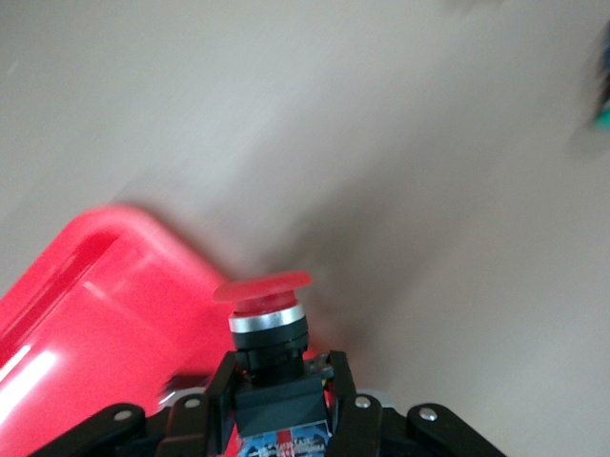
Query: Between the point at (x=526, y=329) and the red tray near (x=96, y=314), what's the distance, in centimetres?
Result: About 34.4 cm.
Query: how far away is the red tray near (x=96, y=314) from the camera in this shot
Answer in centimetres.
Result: About 27.3 cm.
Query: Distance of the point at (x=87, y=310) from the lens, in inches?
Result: About 10.7 in.
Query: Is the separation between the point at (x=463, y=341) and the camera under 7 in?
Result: No.
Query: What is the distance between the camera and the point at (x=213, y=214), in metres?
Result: About 0.268 m.
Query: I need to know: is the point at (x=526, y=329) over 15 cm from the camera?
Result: Yes.
